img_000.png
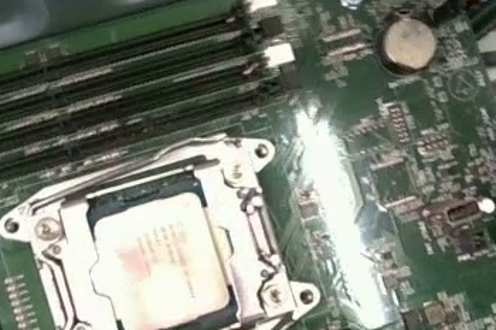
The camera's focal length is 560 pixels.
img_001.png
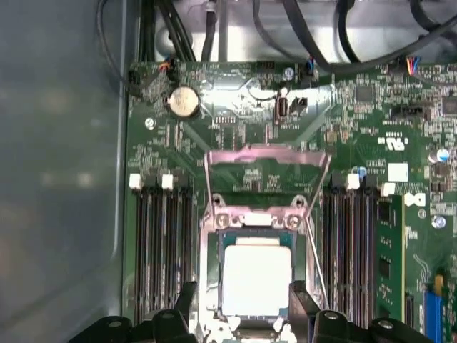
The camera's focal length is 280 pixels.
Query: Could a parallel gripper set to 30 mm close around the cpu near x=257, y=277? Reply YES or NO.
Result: NO.
